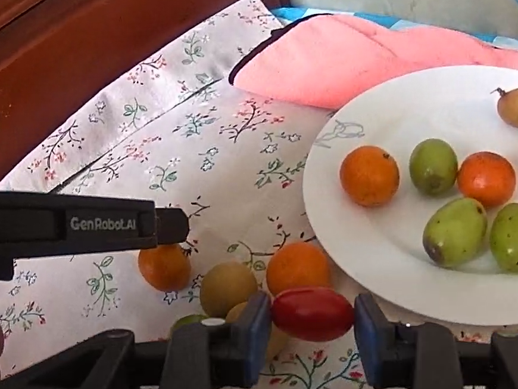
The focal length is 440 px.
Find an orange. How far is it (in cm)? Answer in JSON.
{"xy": [367, 172], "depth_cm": 22.9}
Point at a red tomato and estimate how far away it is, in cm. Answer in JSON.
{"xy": [304, 312], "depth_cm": 13.4}
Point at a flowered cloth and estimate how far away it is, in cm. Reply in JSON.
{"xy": [218, 170], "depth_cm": 30.8}
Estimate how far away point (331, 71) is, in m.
0.332
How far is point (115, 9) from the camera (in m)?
0.372
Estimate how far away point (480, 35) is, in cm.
38.0
